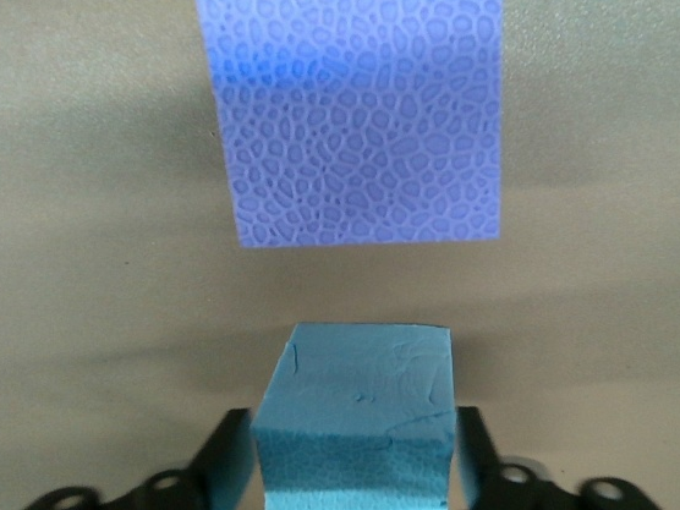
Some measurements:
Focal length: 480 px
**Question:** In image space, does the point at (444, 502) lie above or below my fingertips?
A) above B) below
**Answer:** B) below

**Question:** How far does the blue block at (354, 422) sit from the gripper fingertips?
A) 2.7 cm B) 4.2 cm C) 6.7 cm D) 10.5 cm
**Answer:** A) 2.7 cm

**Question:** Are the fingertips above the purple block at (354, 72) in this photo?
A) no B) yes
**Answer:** A) no

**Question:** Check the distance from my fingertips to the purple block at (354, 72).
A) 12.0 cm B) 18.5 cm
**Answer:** A) 12.0 cm

